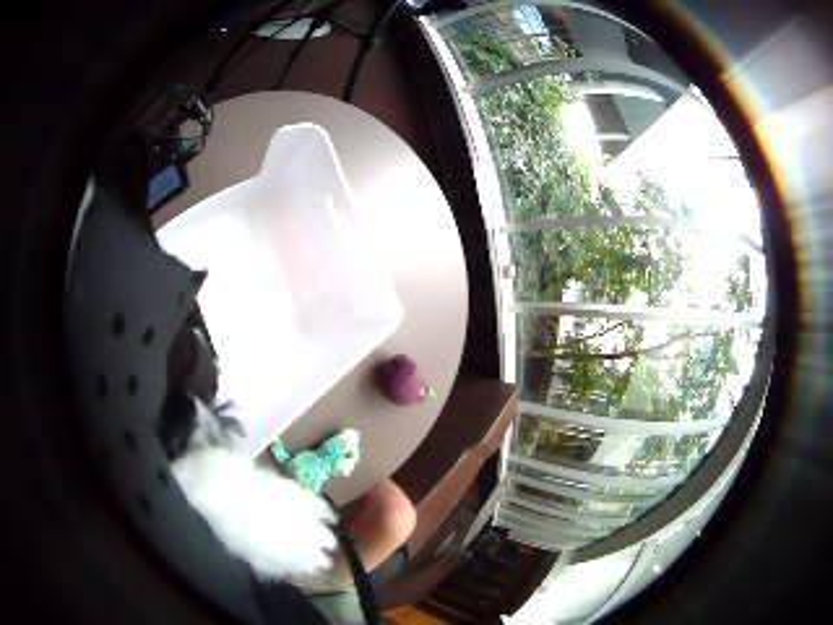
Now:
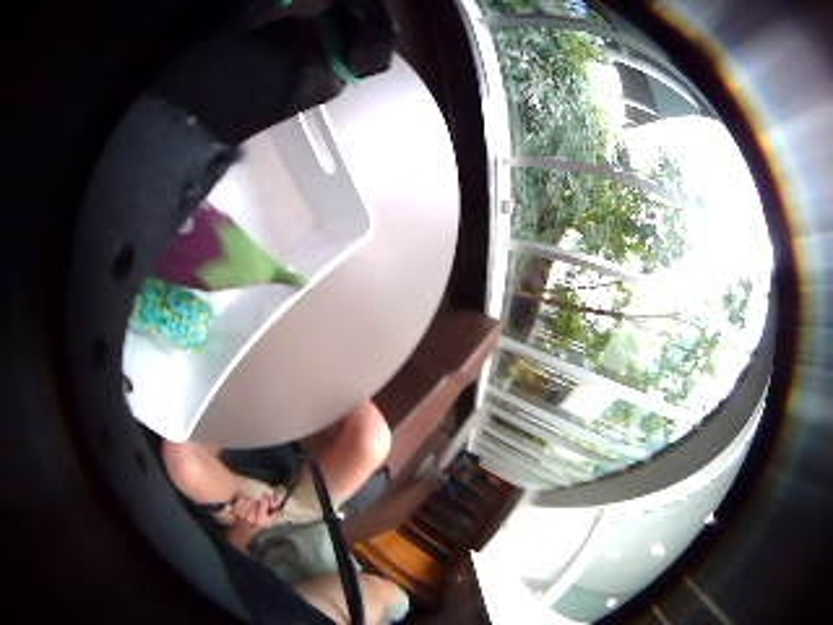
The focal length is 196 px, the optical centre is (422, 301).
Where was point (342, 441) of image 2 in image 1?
[363, 518]
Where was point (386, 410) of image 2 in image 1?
[408, 488]
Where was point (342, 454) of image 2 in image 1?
[363, 531]
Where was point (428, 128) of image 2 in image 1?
[435, 211]
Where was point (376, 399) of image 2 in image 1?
[396, 478]
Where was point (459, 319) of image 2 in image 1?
[476, 390]
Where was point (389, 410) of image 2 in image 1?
[410, 488]
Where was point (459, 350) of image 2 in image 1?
[478, 422]
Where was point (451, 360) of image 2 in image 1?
[470, 435]
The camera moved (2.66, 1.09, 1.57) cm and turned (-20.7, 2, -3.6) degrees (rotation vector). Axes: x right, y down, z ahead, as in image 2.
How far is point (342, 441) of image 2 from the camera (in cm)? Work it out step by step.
Match in image 1: (363, 518)
Lens distortion: too large to triangulate
Depth by eye ≈ 48.1 cm
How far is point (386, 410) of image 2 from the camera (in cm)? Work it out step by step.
Match in image 1: (408, 488)
Lens distortion: too large to triangulate
Depth by eye ≈ 91.4 cm
